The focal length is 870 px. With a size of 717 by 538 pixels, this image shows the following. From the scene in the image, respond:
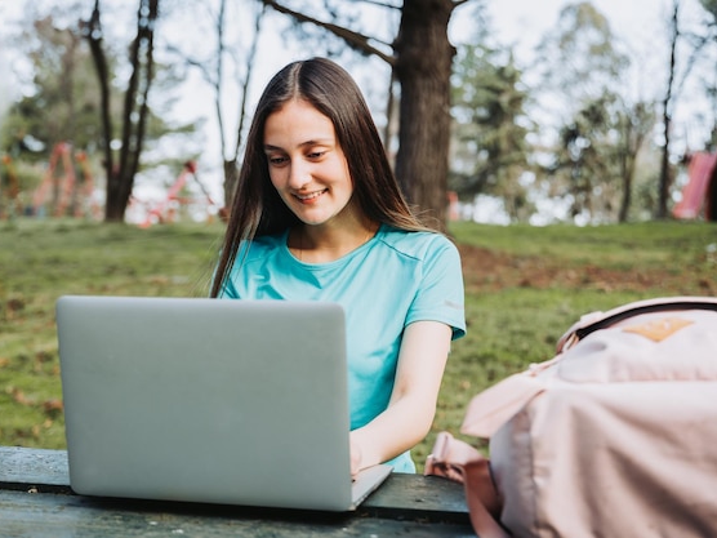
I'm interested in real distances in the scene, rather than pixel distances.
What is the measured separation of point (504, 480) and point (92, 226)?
998 centimetres

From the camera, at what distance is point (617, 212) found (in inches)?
994

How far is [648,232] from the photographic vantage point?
8.70 metres

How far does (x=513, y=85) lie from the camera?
808 inches

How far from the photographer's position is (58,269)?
7.75 meters

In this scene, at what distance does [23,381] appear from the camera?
5.09 metres

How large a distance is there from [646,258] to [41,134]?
2069 centimetres

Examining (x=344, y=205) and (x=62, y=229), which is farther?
(x=62, y=229)

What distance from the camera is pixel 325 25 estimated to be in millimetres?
4018

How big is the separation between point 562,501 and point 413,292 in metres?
0.81

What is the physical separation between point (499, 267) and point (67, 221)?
248 inches

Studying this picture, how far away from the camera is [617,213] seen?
25.2 m

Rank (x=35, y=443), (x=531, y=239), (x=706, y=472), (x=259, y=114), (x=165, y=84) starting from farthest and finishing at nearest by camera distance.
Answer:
1. (x=165, y=84)
2. (x=531, y=239)
3. (x=35, y=443)
4. (x=259, y=114)
5. (x=706, y=472)

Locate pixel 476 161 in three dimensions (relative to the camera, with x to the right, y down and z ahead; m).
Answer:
(3.14, -2.85, 23.16)

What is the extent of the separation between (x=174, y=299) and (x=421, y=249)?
0.81 meters

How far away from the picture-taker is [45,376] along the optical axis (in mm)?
5177

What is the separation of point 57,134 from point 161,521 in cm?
2405

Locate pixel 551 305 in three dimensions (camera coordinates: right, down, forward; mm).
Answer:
(1278, 239, 5772)

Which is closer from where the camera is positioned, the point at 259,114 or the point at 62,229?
the point at 259,114

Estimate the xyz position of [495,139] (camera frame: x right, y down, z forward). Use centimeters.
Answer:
(333, -313, 2112)

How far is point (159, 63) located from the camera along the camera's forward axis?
22.3 metres

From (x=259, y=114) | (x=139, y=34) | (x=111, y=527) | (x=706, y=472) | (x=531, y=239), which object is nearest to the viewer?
(x=706, y=472)

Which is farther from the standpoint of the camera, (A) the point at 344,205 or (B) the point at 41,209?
(B) the point at 41,209
